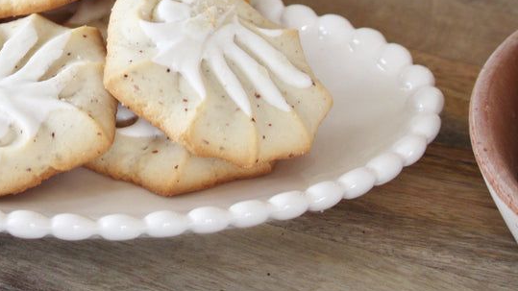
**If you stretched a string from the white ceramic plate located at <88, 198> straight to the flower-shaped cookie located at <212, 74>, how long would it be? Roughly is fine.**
5 cm

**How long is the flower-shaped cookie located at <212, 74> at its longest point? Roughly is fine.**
7 cm

